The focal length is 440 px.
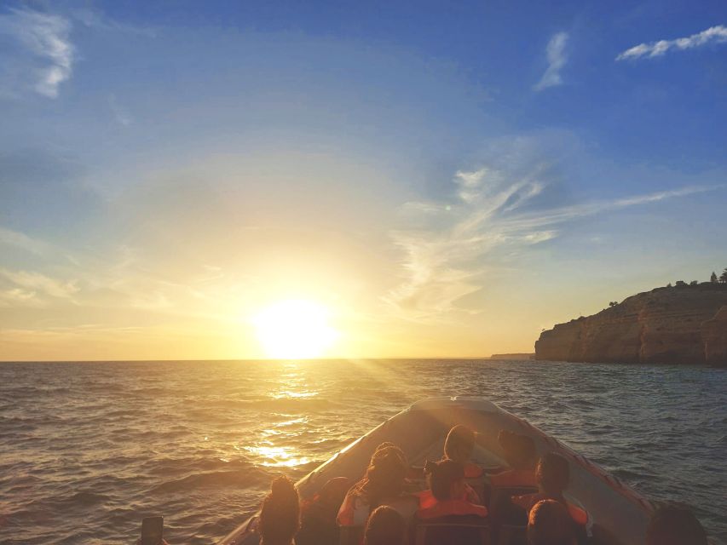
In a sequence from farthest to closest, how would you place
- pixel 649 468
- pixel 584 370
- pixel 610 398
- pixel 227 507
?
1. pixel 584 370
2. pixel 610 398
3. pixel 649 468
4. pixel 227 507

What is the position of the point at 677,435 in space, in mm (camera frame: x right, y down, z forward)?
(11464, 5966, 16172)

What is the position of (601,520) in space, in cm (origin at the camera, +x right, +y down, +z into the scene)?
(284, 296, 528)

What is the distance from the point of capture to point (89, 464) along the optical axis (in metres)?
12.9

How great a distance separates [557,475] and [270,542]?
2.48 meters

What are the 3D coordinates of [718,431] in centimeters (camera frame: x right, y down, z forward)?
(1348, 603, 1678)

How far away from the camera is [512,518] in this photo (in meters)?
4.21

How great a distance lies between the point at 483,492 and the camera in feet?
17.7

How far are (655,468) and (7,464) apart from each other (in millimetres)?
18470

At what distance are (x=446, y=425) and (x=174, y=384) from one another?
161 feet

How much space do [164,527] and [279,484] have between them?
7.02 meters

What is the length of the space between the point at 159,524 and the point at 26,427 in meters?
21.8

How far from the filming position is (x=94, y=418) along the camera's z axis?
22.4m

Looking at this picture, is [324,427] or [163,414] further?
[163,414]

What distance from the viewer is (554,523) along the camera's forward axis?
3.10 metres

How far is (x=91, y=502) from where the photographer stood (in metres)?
9.83

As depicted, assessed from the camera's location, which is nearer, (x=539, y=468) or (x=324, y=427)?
(x=539, y=468)

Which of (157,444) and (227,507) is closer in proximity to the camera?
(227,507)

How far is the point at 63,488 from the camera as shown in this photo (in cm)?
1079

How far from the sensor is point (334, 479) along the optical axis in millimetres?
5715

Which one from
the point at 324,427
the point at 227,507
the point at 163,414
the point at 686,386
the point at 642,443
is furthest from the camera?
the point at 686,386

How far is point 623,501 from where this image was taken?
557 centimetres

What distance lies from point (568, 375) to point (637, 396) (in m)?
30.7
